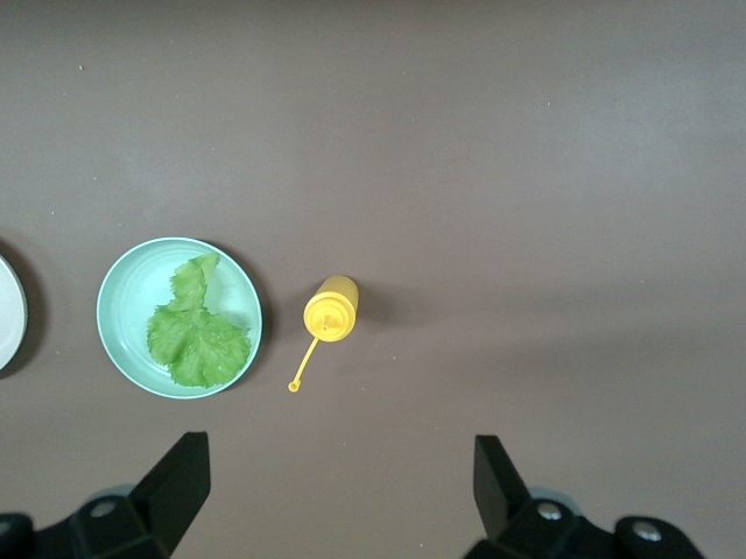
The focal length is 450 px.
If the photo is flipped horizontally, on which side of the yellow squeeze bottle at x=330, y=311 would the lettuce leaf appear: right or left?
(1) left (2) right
2
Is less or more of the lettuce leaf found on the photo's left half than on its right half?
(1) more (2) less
1
